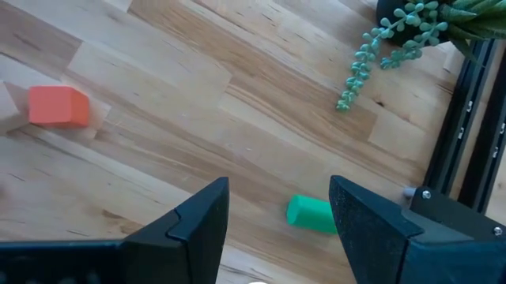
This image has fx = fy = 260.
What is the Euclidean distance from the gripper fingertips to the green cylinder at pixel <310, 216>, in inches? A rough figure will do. Approximately 6in.
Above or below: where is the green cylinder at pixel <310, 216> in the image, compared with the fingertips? Below.
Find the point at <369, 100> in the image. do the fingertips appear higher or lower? Lower.
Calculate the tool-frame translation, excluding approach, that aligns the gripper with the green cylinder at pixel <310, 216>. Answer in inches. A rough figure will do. Right by 2in; down by 4in.
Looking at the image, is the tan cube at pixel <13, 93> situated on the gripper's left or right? Left.
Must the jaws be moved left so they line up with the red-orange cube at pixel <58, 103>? Yep.
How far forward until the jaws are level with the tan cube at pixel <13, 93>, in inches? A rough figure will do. Approximately 4in.
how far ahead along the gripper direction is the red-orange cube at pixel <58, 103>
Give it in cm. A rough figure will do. Approximately 11cm.
